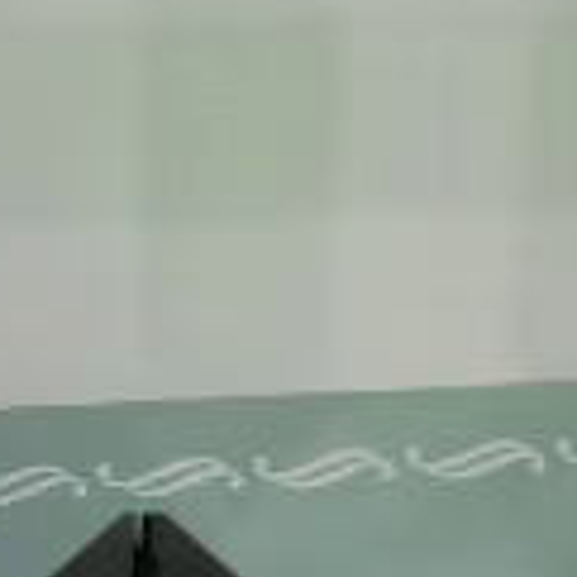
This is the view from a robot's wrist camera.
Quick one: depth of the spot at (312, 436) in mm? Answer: 268
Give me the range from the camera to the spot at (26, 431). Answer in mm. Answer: 250
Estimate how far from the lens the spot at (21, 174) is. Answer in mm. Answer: 232
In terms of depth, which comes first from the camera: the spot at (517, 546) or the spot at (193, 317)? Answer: spot at (193, 317)
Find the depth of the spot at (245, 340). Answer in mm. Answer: 257
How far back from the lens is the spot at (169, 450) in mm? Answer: 260
